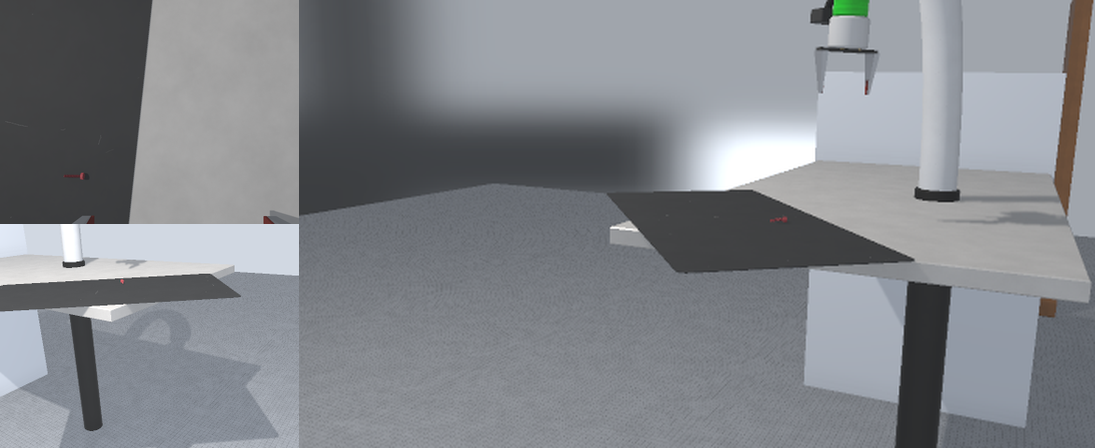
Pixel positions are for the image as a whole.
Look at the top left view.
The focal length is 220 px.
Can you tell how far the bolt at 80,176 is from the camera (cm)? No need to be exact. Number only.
32
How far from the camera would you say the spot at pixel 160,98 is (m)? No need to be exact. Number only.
0.33
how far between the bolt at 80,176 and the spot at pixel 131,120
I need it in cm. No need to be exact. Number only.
11
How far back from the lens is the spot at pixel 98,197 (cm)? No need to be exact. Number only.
33
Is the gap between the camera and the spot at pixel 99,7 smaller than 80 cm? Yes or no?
yes
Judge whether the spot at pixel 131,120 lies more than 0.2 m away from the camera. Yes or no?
yes
